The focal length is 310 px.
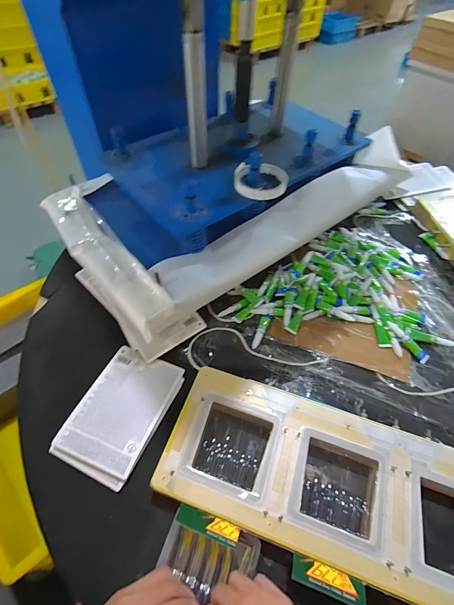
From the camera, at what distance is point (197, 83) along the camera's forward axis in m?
0.482

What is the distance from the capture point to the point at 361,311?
0.552 metres

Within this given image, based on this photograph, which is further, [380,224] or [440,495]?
[380,224]

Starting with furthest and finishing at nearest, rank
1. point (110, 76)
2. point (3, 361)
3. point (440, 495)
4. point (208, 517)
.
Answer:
1. point (3, 361)
2. point (110, 76)
3. point (440, 495)
4. point (208, 517)

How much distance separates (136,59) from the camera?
67.1 centimetres

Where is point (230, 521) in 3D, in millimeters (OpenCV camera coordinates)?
(4, 249, 356)

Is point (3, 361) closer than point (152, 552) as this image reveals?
No

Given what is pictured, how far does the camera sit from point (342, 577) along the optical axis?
326 millimetres

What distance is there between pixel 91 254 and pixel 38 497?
0.372 m

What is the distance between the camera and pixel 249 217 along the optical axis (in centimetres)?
57.9

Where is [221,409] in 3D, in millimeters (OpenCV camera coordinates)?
(-8, 148, 433)

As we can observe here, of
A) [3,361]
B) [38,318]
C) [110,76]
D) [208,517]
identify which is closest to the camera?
[208,517]

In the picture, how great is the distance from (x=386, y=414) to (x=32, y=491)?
50.1cm

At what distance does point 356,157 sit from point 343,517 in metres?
0.671

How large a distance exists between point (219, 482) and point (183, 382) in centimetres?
15.4

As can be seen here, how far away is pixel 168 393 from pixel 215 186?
0.357 meters

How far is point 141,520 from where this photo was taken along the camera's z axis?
1.271 feet

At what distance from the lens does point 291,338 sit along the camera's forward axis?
0.540 metres

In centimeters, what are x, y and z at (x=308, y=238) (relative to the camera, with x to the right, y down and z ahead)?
(15.6, -12.2, 59.9)

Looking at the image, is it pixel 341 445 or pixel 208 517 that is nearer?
pixel 208 517

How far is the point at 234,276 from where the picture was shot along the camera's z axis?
533 mm

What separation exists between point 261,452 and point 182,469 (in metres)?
0.100

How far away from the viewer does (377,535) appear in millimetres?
348
